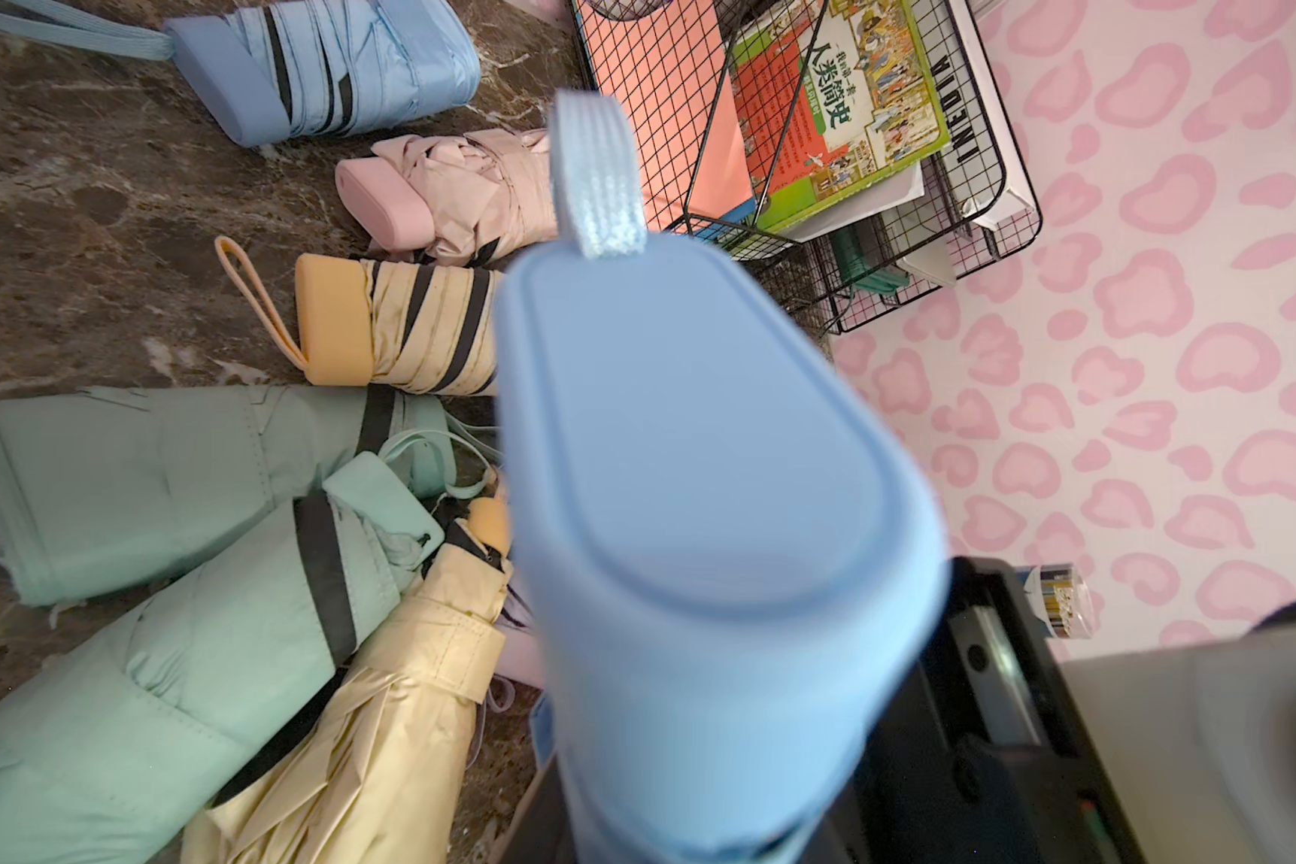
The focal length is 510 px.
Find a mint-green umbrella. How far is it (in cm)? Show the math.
Location: (101, 753)
Endpoints: (124, 616), (254, 753)
Size in the image = sqrt((254 - 124)^2 + (753 - 616)^2) = 189 px
Physical size ≈ 6.3 cm
Depth = focal length * physical size / size in the image = 510 * 6.3 / 189 = 17.0 cm
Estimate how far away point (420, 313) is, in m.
0.238
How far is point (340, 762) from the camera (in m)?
0.193
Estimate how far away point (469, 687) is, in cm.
23.2
